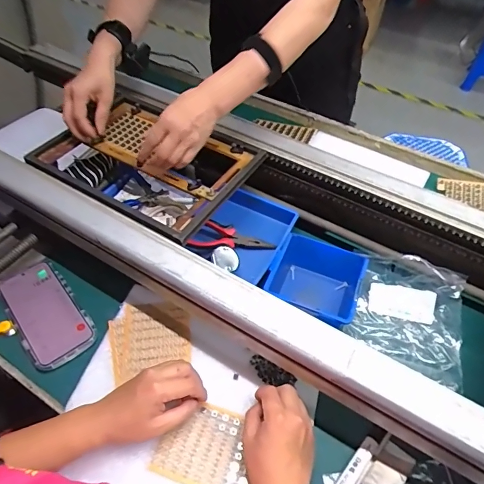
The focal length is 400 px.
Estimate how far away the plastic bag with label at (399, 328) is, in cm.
53.6
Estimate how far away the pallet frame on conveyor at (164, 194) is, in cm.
60.5
